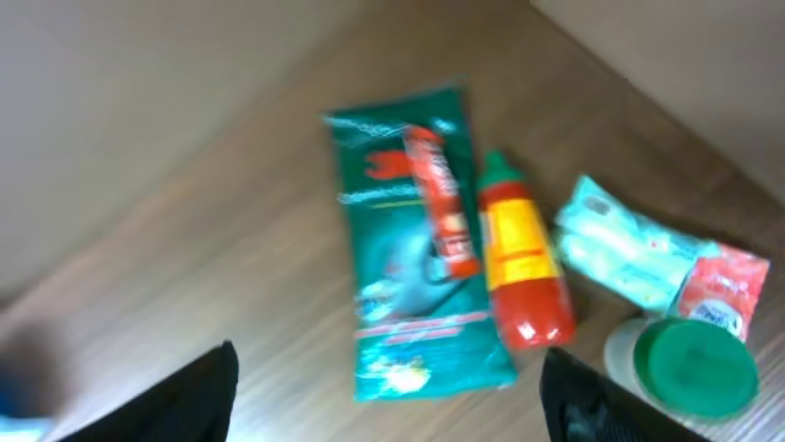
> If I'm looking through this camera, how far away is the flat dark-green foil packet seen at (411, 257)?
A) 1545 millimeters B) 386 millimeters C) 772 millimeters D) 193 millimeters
B
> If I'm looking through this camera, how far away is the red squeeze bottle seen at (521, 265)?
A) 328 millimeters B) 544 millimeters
A
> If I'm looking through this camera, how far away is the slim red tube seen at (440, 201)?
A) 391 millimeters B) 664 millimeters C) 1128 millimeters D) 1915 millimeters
A
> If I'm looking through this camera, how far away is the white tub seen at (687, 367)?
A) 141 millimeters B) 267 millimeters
B
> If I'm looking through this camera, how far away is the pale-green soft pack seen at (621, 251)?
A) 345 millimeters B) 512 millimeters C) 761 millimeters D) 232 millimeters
A
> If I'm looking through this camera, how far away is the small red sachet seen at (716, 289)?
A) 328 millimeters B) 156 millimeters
A
